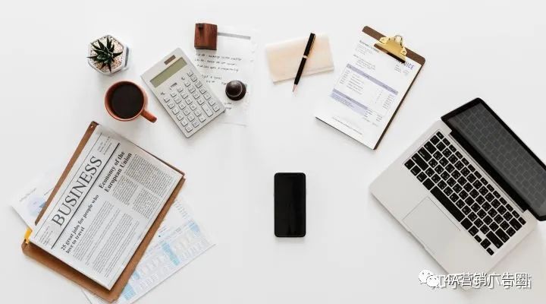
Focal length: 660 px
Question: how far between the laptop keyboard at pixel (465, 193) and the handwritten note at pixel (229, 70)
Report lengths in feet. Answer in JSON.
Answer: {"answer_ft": 2}

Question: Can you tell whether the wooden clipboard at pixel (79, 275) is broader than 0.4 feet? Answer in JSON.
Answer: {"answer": true}

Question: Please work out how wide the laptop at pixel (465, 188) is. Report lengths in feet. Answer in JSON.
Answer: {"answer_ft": 1}

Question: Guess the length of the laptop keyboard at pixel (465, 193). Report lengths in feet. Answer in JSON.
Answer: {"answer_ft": 1}

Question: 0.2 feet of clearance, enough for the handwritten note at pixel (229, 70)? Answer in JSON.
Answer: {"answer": false}

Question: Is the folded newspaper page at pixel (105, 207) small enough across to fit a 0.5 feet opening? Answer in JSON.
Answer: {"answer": false}

